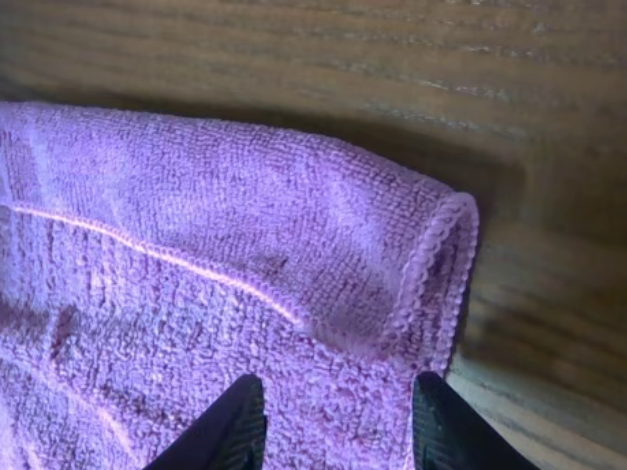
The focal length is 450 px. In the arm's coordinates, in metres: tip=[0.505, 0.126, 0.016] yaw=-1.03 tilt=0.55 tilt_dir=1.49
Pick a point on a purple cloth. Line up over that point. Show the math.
Purple cloth: at (163, 253)
Going straight down, the gripper lands at: (372, 369)
Gap right in the image ≈ -0.070 m
Gap up in the image ≈ 0.027 m
Image right, in the arm's axes = (cos(yaw), sin(yaw)) = (cos(-1.03), sin(-1.03)) = (0.515, -0.857)
Image up, in the arm's axes = (-sin(yaw), cos(yaw)) = (0.857, 0.515)
Move = gap right × image right + gap up × image up = -0.070 × (0.515, -0.857) + 0.027 × (0.857, 0.515) = (-0.013, 0.074) m
Goal = tip + move = (0.505, 0.126) + (-0.013, 0.074) = (0.492, 0.200) m
Length of the move = √((-0.013)² + 0.074²) = 0.075 m
Lined up to begin with (within 0.02 m)? 0.075 ≥ 0.02, so no
